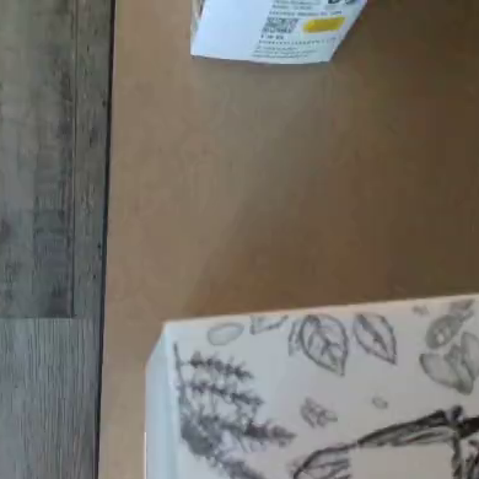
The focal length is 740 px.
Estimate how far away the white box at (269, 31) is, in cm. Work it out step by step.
True span ≈ 5.8 cm
Endpoints: (192, 31), (346, 31)
Span in the image = 346 − 192 = 154 px
Depth = focal length × true span ÷ span in the image = 740 × 5.8 ÷ 154 = 27.9 cm
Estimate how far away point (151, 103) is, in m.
0.303
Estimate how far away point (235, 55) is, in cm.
29.9
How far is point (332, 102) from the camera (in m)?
0.306
